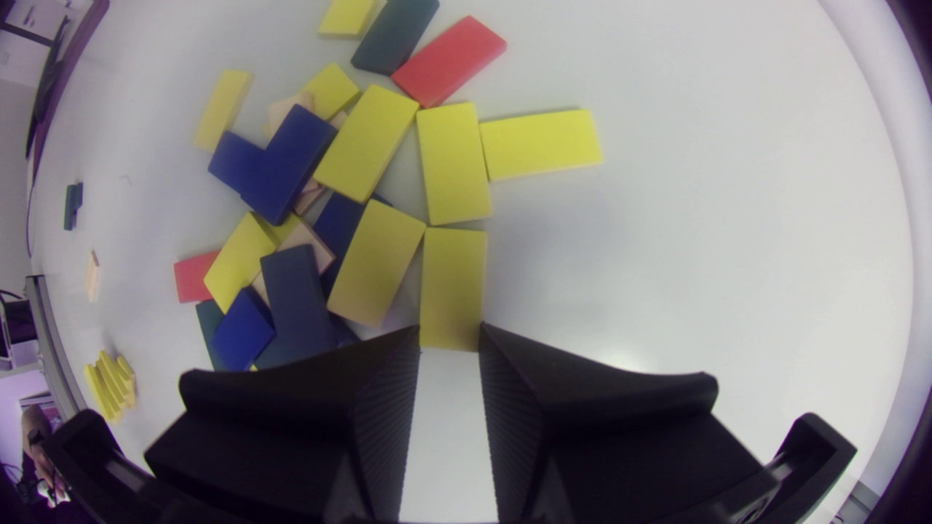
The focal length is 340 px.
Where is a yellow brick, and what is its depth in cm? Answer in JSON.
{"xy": [389, 231], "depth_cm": 10.9}
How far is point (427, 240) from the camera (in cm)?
11.3
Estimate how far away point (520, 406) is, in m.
0.065
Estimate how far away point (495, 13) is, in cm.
11.3
